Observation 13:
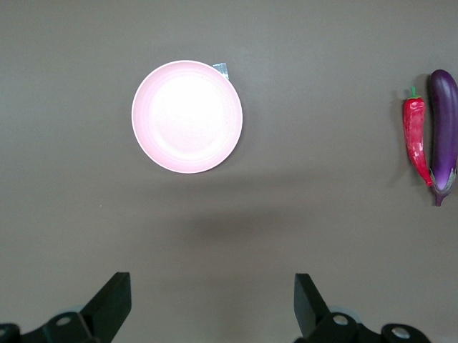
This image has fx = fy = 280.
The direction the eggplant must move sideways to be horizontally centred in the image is left.
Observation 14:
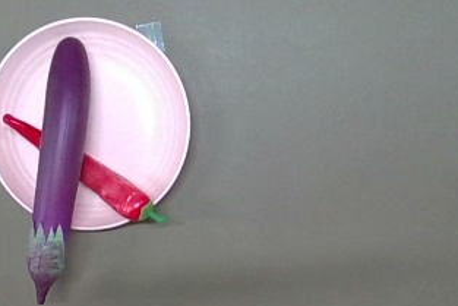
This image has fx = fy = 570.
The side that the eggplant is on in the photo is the left.
